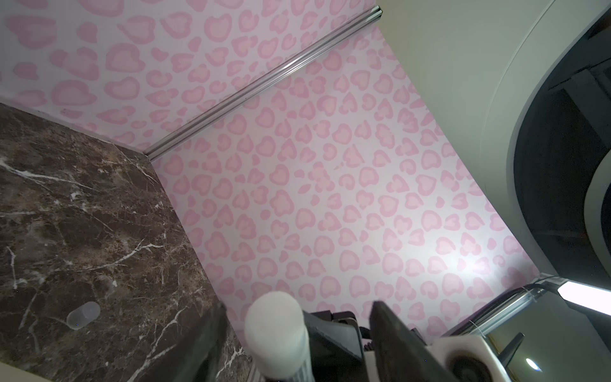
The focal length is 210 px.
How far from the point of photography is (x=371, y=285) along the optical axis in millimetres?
729

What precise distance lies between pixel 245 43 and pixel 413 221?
2.467 feet

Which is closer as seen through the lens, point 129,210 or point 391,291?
point 129,210

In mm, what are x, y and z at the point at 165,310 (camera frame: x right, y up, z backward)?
(-279, -239, -455)

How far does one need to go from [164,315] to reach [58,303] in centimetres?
18.9

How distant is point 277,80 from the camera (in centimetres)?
77.4

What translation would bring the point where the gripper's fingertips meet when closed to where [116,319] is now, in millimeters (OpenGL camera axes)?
(-300, -150, -261)

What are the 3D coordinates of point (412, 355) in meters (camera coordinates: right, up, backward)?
(0.034, -0.046, -0.063)

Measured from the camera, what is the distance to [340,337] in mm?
133

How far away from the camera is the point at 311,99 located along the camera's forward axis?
0.783 metres

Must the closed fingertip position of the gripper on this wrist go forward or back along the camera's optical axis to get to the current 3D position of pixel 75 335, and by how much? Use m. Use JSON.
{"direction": "forward", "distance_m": 0.201}

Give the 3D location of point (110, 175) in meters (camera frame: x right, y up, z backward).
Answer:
(-0.446, 0.033, -0.512)

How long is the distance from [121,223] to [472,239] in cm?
103.1

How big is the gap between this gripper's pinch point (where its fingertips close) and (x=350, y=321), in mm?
96

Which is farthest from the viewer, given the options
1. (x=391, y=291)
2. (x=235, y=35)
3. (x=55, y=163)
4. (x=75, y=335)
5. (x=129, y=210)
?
(x=391, y=291)

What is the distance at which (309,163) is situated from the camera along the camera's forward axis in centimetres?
76.6

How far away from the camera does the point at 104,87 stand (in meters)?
0.481

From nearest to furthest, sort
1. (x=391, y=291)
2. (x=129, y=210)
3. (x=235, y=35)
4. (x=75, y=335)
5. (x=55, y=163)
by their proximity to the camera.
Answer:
(x=75, y=335) → (x=55, y=163) → (x=129, y=210) → (x=235, y=35) → (x=391, y=291)

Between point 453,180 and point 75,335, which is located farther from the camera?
point 453,180

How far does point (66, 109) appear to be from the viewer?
473 mm

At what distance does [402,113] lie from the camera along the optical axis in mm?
781

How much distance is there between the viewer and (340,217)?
751 millimetres

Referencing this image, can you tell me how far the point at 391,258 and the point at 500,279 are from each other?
0.369 metres

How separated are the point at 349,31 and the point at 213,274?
0.941 metres

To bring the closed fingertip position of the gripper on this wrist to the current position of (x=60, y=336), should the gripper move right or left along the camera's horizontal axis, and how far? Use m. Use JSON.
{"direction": "left", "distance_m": 0.310}

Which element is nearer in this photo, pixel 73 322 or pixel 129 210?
pixel 73 322

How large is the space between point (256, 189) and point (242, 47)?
40.5 cm
